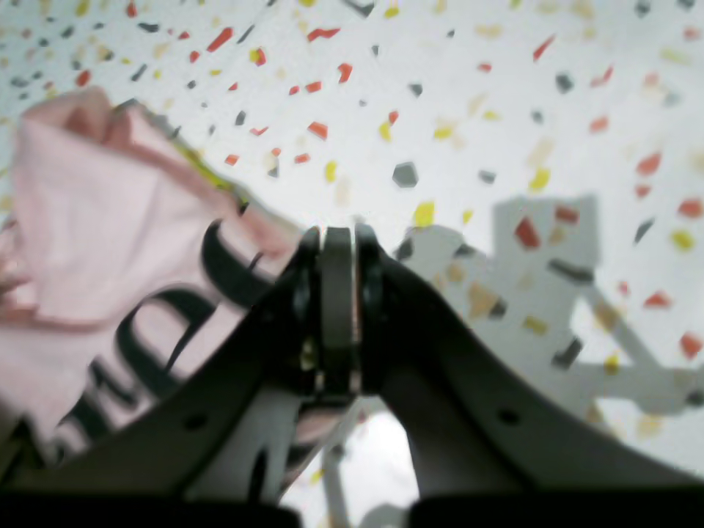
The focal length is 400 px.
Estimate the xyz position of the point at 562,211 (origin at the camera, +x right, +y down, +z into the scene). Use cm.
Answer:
(9.7, -2.4, 18.6)

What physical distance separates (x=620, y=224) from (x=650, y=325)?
45 mm

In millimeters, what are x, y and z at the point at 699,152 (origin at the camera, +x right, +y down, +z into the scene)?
(156, -50, 180)

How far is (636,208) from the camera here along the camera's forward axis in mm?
180

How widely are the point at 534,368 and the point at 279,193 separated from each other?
0.152 metres

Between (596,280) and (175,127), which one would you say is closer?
(596,280)

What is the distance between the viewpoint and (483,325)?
0.181 metres

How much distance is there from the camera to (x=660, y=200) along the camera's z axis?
179 millimetres

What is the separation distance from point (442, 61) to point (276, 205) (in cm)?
11.9

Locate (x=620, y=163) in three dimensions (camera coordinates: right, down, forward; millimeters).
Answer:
(124, -46, 186)

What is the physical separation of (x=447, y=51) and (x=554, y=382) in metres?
0.175

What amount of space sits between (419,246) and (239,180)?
0.110 m

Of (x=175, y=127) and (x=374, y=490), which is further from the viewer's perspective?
(x=175, y=127)

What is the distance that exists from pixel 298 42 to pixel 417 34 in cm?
7.3

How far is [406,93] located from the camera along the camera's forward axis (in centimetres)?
21.8

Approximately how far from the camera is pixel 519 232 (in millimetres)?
187

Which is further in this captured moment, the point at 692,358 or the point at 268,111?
the point at 268,111

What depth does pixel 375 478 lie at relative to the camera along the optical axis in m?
0.177

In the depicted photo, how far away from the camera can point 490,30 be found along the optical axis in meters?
0.215

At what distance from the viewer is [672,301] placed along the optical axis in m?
0.168

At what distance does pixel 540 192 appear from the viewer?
190 millimetres
